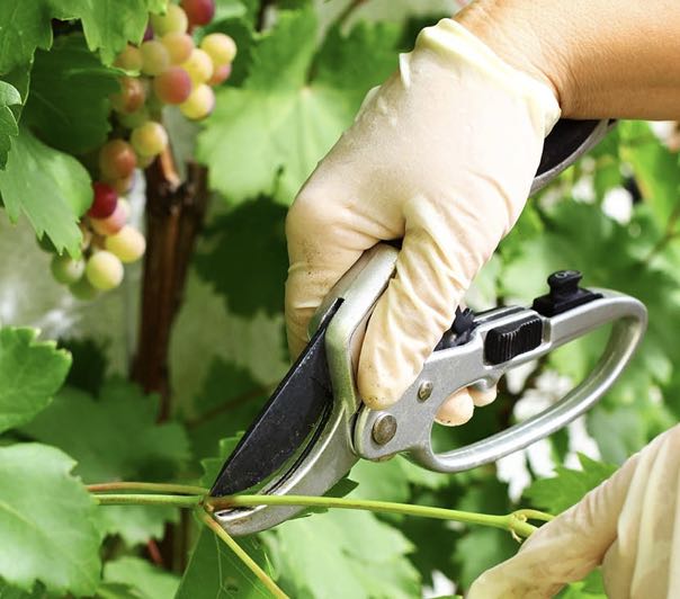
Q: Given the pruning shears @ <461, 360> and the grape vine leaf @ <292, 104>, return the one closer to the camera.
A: The pruning shears
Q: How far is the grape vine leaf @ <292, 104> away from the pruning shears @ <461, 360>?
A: About 0.291 m
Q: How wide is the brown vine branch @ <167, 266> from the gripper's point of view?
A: About 0.025 m
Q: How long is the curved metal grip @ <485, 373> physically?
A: About 0.138 m
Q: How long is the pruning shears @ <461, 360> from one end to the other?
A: About 0.187 m
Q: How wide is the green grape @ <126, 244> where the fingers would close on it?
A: About 0.017 m
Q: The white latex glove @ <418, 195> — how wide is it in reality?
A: About 0.081 m
